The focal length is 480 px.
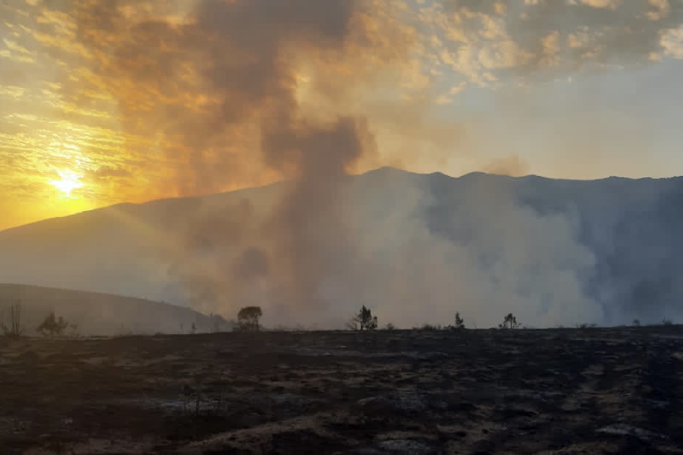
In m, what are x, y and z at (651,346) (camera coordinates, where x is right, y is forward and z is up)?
(19.50, 30.08, -7.53)

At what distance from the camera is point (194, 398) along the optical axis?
686 inches

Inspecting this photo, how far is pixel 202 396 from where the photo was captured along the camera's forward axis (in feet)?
58.5

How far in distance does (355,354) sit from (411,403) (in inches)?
443

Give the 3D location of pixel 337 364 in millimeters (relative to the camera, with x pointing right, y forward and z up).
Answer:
(-231, 25109, -7213)

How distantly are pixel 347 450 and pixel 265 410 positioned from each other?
4.86 meters

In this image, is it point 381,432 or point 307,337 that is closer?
point 381,432

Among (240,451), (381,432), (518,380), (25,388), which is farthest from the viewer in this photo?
(518,380)

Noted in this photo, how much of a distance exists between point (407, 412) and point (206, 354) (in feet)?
48.5

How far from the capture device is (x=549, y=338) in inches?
1384

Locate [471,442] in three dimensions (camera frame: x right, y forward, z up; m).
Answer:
(3.75, 13.80, -6.23)

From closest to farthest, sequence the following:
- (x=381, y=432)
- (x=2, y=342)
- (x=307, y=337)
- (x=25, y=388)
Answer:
1. (x=381, y=432)
2. (x=25, y=388)
3. (x=2, y=342)
4. (x=307, y=337)

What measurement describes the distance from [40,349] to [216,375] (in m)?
12.5

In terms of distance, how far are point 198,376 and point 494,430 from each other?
42.5ft

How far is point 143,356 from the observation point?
25938 millimetres

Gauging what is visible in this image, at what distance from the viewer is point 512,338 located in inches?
1384

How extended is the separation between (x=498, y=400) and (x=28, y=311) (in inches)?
3179

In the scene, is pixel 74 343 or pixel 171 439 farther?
pixel 74 343

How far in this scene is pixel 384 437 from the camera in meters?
13.7

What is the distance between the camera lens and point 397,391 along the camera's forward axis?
19250 millimetres

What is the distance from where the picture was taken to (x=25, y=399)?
1650 centimetres

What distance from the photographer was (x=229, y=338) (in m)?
34.3
